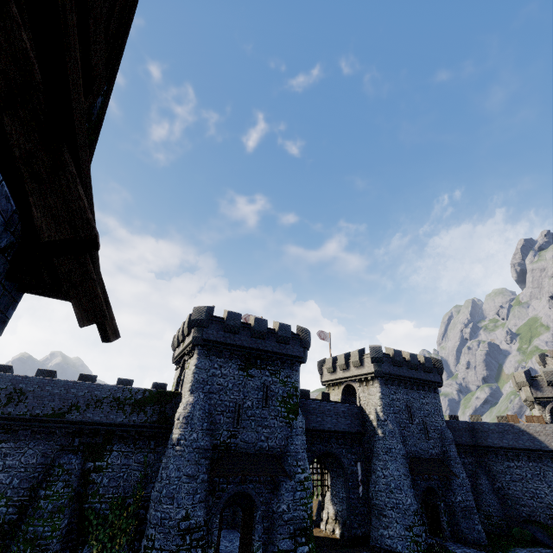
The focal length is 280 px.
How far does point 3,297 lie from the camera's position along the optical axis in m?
2.67

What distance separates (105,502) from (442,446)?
32.2m

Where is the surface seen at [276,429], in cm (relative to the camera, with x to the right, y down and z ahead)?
(-4, 1269, 2288)

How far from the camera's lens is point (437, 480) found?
28234 millimetres

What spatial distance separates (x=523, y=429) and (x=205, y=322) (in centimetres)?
3853

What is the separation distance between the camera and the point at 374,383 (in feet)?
100

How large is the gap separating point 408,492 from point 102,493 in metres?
24.9

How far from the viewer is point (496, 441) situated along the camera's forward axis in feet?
108

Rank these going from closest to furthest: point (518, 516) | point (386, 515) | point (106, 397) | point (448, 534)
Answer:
point (106, 397) < point (386, 515) < point (448, 534) < point (518, 516)

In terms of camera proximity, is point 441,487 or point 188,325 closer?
point 188,325

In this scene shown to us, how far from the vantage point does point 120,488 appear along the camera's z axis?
19.4 meters

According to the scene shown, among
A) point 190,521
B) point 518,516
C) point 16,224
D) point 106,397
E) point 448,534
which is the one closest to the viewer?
point 16,224

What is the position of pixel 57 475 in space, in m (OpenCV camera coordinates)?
(-13.91, 12.65, 17.56)

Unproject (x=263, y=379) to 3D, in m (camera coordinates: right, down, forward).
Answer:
(-1.09, 9.02, 24.16)

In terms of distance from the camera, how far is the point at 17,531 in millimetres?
16203

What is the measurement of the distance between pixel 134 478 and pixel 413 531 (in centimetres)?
2327

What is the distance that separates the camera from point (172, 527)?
16672 millimetres

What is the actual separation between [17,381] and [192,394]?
11.6m

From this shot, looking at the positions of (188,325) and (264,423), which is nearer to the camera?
(264,423)

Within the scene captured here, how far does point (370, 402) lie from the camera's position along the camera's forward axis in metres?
30.4

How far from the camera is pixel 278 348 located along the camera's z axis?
25500 millimetres

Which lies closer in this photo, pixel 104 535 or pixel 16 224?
pixel 16 224

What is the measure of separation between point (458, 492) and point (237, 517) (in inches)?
866
